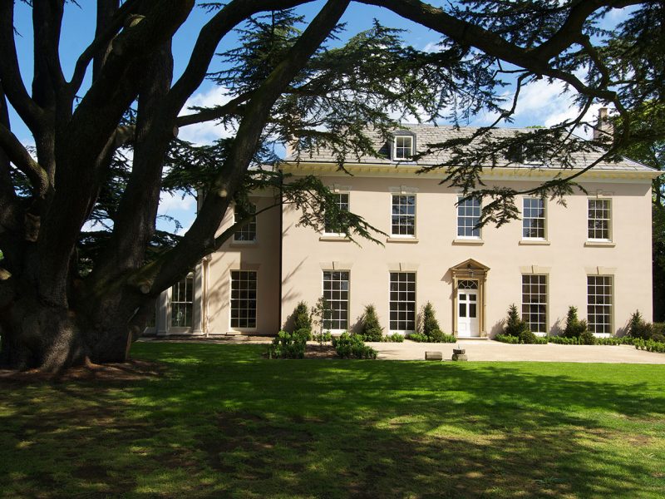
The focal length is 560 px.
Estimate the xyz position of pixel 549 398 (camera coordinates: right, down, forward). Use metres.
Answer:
(3.50, 2.41, 9.07)

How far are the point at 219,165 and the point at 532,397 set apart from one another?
24.8 ft

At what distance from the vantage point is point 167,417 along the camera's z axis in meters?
6.80

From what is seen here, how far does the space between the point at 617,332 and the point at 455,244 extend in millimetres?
7700

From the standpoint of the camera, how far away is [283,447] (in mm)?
5617

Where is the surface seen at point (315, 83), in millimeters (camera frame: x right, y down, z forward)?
(-329, -3206, 10852)

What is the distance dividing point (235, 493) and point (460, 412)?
165 inches

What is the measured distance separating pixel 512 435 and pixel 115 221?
7442 millimetres

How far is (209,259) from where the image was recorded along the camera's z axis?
23.6m

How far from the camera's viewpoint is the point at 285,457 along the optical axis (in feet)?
17.2

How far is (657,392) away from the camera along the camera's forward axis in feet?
32.9

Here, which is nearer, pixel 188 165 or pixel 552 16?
pixel 552 16

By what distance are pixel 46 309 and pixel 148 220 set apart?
7.60 ft

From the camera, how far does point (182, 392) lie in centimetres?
850

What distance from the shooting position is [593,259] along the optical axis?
23.5m

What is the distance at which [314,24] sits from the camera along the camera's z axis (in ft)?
27.6

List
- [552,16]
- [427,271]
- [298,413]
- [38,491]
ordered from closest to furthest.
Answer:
[38,491] → [298,413] → [552,16] → [427,271]

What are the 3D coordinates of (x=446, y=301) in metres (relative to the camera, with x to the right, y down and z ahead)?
(4.67, 2.12, 22.92)

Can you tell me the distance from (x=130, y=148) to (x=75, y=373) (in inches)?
267

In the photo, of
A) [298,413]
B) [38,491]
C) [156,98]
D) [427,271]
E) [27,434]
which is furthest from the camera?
[427,271]

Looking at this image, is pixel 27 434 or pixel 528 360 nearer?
pixel 27 434

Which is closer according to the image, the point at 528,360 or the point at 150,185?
the point at 150,185

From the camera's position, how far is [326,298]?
75.3 ft
